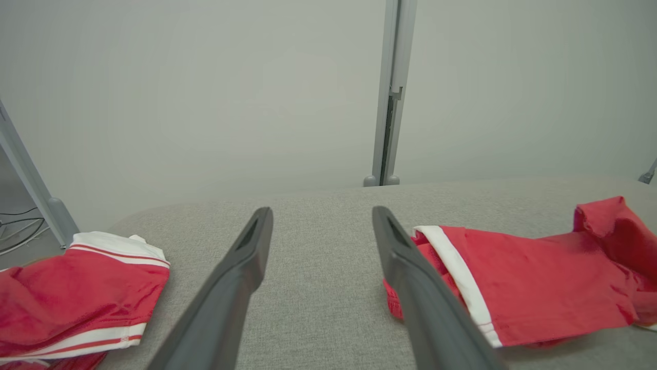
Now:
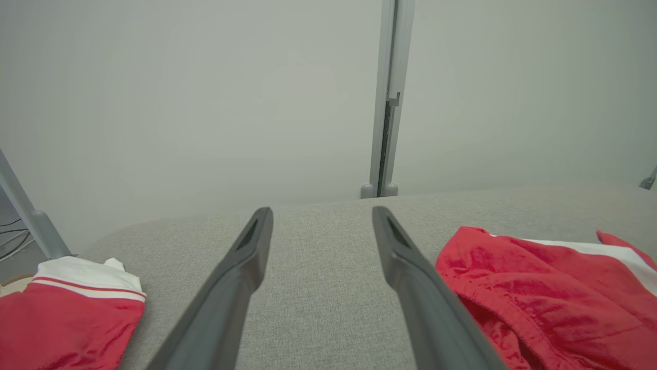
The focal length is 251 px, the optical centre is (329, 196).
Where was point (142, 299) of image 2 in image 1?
[167, 266]
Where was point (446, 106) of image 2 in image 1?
[447, 100]
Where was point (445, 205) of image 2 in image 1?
[442, 192]
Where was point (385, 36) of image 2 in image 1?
[388, 32]
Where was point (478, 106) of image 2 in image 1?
[478, 100]
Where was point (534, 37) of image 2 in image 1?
[533, 33]
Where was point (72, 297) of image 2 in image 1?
[107, 260]
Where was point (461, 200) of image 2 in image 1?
[458, 188]
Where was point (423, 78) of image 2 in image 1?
[425, 73]
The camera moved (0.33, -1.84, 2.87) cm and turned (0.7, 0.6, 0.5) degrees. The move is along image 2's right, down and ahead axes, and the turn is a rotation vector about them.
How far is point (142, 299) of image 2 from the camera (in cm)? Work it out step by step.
Match in image 1: (167, 266)
Lens distortion: small
Corrected for the turn = (167, 266) rotated by (-0.7, -0.6, -0.5) degrees = (163, 271)
Parallax in y = 271 − 299 = -28 px
Pixels from centre = 271 − 196 = 75 px
Depth = (focal length × move down − pixels from centre × move ahead) ÷ parallax = (251 × (-1.84) − 75 × 2.87) ÷ (-28) = (-461.84 − 215.25) ÷ (-28) = -677.09 ÷ (-28) = 24.2 cm
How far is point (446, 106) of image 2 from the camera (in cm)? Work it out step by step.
Match in image 1: (447, 100)
Lens distortion: small
Corrected for the turn = (447, 100) rotated by (-0.7, -0.6, -0.5) degrees = (442, 103)
Parallax in x = 442 − 446 = -4 px, too small to triangulate
Depth by eye ≈ 68.9 cm
